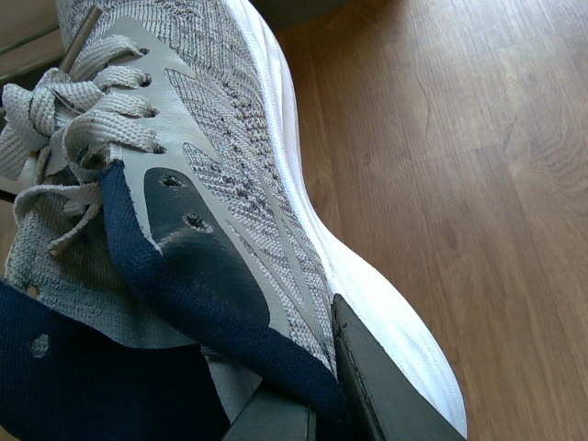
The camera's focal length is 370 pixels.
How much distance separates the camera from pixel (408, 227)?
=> Pixel (408, 227) sits about 50.6 cm away.
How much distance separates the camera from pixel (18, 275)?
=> Pixel (18, 275) sits about 9.2 cm away.
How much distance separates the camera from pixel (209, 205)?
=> Pixel (209, 205) sits about 7.8 cm away.
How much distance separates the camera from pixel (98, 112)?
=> Pixel (98, 112) sits about 8.3 cm away.
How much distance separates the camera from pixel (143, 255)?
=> Pixel (143, 255) sits about 6.2 cm away.
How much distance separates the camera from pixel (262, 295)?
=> Pixel (262, 295) sits about 7.2 cm away.
